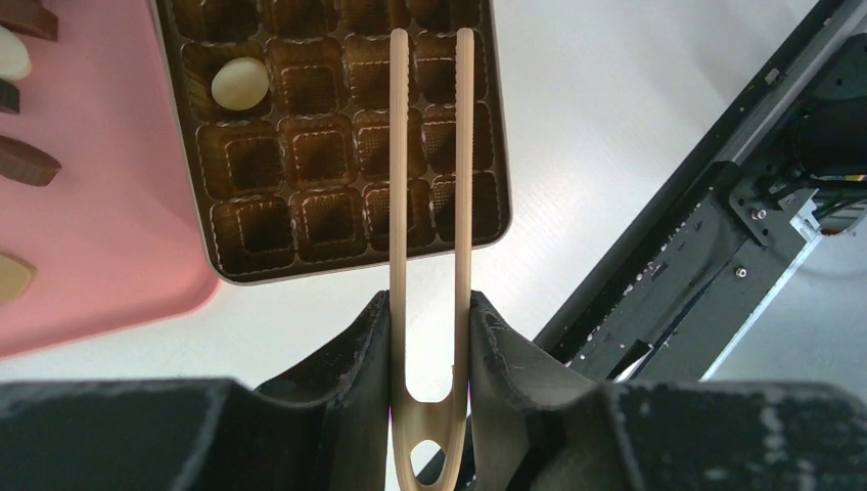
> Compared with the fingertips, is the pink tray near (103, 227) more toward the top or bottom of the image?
top
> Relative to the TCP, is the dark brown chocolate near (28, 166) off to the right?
no
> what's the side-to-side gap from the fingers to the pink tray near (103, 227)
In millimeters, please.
208 millimeters left
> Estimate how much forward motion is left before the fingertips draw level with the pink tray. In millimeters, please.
104 millimeters
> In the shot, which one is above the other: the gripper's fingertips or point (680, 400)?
the gripper's fingertips
